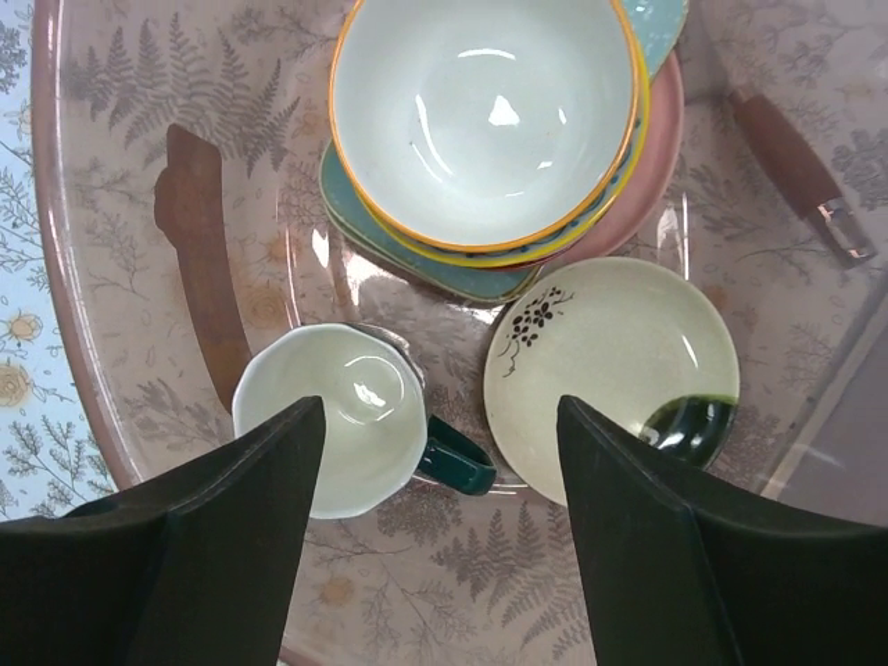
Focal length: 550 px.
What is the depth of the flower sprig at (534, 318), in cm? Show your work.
Physical size ~ 5.1 cm
Edge pixels: (504, 354), (560, 289)
Apparent size = sqrt((560 - 504)**2 + (354 - 289)**2) = 86 px
Depth = focal length * physical size / apparent size = 550 * 5.1 / 86 = 32.6 cm
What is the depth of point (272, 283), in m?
0.34
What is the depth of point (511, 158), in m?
0.21
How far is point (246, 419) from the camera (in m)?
0.23
